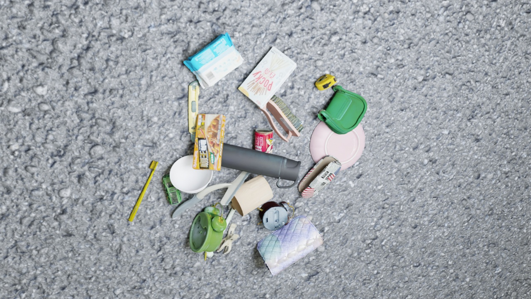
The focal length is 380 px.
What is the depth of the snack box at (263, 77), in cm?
106.3
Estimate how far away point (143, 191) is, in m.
1.067
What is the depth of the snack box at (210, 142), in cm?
104.1
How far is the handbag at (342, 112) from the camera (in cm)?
113.6
